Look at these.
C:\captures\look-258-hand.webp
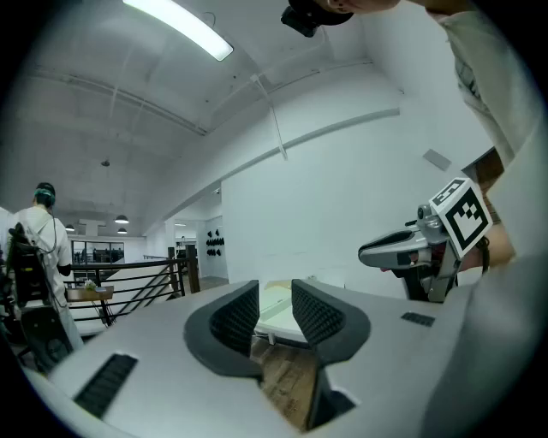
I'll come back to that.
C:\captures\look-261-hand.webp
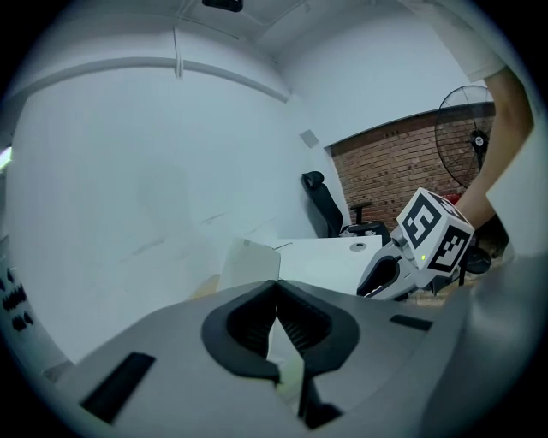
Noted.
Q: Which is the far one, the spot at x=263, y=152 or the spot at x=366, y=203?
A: The spot at x=366, y=203.
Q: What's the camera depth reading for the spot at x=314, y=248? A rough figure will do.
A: Close to 0.6 m.
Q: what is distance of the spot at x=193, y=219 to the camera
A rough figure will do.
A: Somewhere near 0.6 m.
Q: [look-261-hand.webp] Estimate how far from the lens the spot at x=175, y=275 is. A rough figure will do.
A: The spot at x=175, y=275 sits about 0.5 m away.
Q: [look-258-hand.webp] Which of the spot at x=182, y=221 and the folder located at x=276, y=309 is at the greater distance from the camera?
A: It would be the spot at x=182, y=221.
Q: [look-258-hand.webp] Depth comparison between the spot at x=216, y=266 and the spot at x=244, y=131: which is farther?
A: The spot at x=216, y=266 is further.
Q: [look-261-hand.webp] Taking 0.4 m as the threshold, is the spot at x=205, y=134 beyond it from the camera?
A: Yes
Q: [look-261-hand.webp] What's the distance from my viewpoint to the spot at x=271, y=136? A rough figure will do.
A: That's 1.0 m.
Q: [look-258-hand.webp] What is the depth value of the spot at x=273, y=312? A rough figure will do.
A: 0.7 m, roughly.
